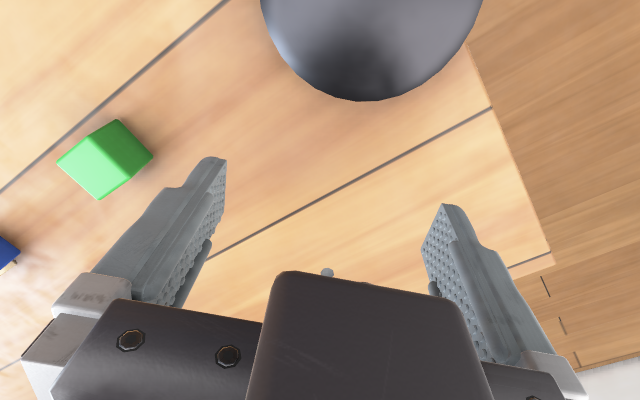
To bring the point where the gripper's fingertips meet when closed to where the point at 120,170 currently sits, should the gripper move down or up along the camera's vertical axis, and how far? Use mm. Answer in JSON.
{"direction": "up", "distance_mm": 19}

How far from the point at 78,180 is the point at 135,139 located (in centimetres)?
3.8

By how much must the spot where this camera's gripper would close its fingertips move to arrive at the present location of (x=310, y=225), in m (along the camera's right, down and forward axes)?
(-0.011, 0.014, 0.081)

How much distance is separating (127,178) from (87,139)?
0.03 meters

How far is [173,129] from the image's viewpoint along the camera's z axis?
207 millimetres

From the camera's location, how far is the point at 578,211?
1.14 metres

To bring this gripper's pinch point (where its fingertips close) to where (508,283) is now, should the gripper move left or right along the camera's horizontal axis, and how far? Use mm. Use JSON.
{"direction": "right", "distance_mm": 58}

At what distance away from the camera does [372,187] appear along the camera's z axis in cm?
22.1

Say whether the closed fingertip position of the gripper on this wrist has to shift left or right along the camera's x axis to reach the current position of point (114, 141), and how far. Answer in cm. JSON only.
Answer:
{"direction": "left", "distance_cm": 11.9}

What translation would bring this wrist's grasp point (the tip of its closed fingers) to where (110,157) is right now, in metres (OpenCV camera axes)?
(-0.117, -0.026, 0.028)

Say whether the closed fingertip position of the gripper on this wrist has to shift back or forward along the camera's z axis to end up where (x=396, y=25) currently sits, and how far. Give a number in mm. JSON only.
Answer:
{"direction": "back", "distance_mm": 18}

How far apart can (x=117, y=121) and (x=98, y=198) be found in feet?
0.15

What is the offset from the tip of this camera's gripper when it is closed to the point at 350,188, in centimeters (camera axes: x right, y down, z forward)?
(1.5, -1.1, 6.4)

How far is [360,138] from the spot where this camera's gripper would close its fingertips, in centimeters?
6.3

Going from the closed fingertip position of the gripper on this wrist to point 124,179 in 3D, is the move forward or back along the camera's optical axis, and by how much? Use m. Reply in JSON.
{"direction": "forward", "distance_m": 0.034}

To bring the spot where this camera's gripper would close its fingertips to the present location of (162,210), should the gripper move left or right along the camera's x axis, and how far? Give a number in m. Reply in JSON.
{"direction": "left", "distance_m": 0.055}

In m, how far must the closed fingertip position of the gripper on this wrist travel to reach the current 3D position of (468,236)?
0.06

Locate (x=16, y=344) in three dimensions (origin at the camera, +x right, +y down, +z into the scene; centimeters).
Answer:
(-29.1, 13.8, 33.1)

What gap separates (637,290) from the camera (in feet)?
4.29

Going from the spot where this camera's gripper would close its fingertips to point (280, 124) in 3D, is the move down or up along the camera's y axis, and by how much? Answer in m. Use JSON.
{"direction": "up", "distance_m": 0.047}
